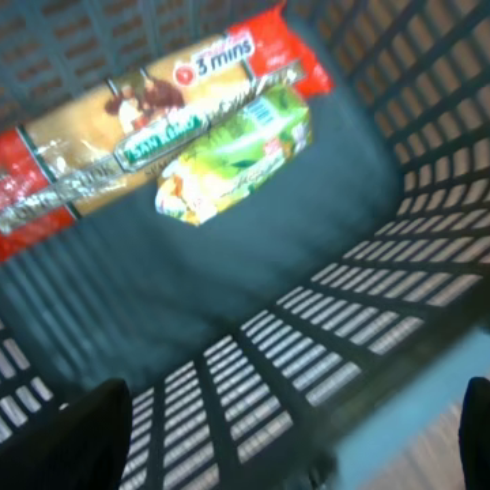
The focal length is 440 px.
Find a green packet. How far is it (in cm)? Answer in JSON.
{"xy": [227, 162], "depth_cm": 34.6}
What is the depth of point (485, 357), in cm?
16.4
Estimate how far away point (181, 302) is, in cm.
37.5
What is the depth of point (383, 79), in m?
0.374
